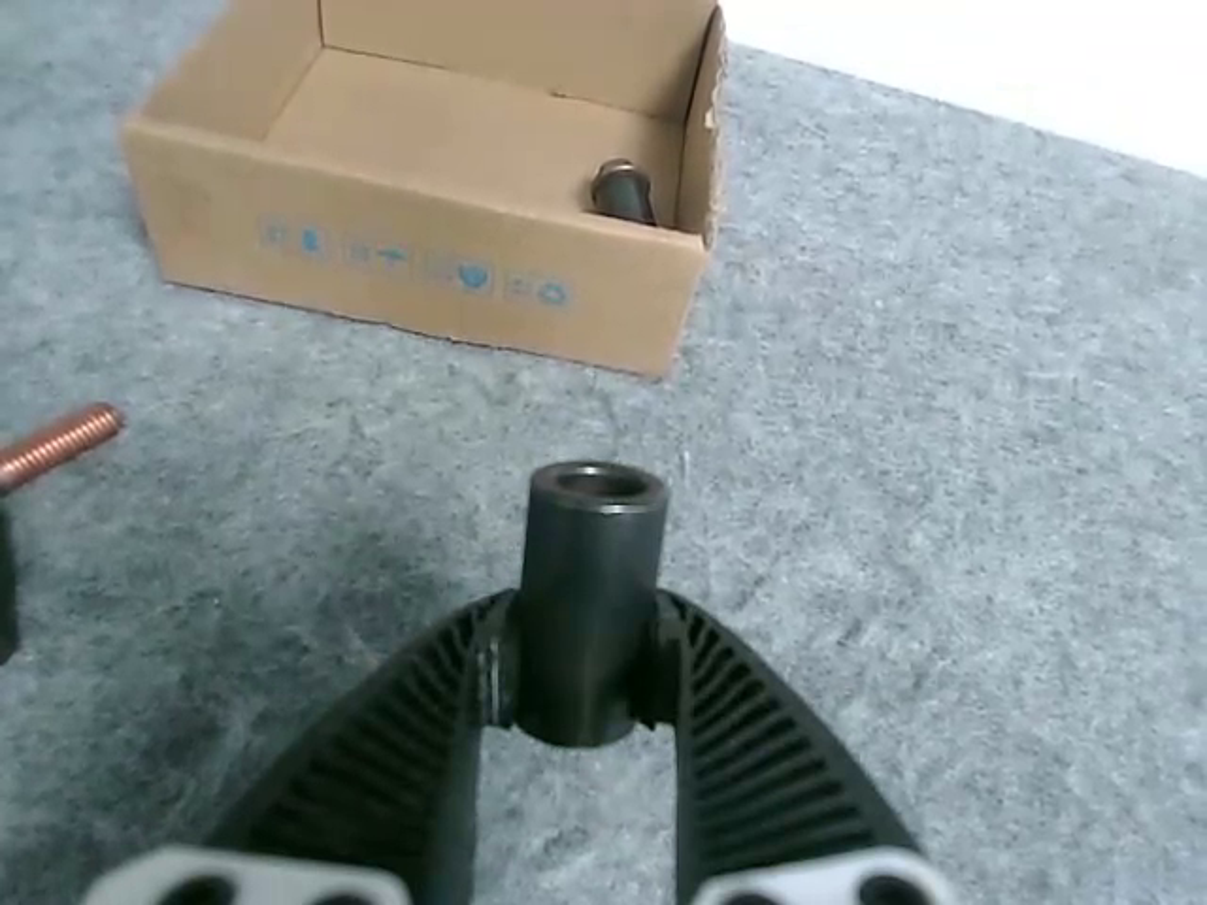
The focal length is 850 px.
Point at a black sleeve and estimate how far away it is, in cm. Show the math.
Position in the image: (595, 568)
Edges: (570, 745), (603, 460)
Apparent size = sqrt((603 - 570)^2 + (745 - 460)^2) = 287 px
Actual size ≈ 3.9 cm
Distance = focal length * actual size / apparent size = 850 * 3.9 / 287 = 11.6 cm
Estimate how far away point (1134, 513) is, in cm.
25.9
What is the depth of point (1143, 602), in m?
0.239
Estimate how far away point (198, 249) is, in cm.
23.5
